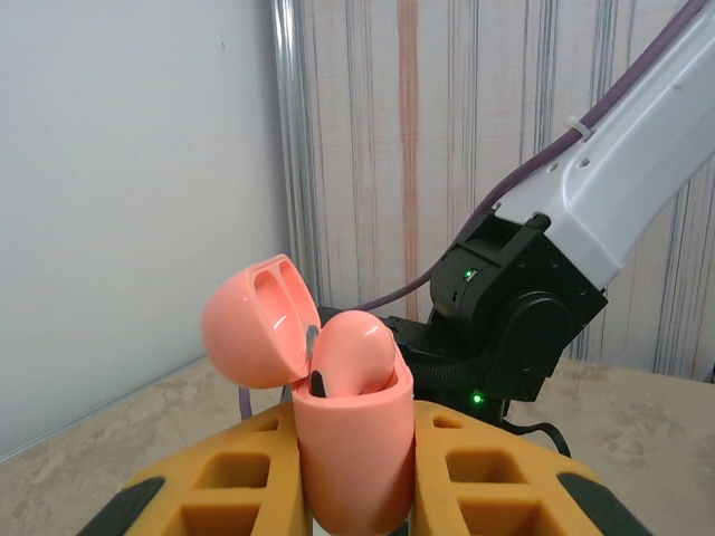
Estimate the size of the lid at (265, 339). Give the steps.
Actual size ≈ 2.1 cm
Edges: (238, 273), (284, 385)
Size in the image = √((284 − 238)² + (385 − 273)²) = 121 px
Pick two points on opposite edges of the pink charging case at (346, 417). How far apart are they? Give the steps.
Actual size ≈ 4.7 cm
Edges: (248, 268), (408, 511)
Size in the image = √((408 − 248)² + (511 − 268)²) = 291 px
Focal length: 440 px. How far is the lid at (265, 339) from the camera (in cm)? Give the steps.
Depth = focal length × actual size ÷ size in the image = 440 × 2.1 ÷ 121 = 7.6 cm
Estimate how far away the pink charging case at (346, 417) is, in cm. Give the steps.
Depth = focal length × actual size ÷ size in the image = 440 × 4.7 ÷ 291 = 7.1 cm
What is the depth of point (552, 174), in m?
0.235
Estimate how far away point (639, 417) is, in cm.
50.9
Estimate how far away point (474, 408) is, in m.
0.233
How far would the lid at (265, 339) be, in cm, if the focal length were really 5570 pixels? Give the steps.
Depth = focal length × actual size ÷ size in the image = 5570 × 2.1 ÷ 121 = 96.7 cm
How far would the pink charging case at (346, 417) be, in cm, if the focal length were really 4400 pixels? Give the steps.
Depth = focal length × actual size ÷ size in the image = 4400 × 4.7 ÷ 291 = 71.1 cm
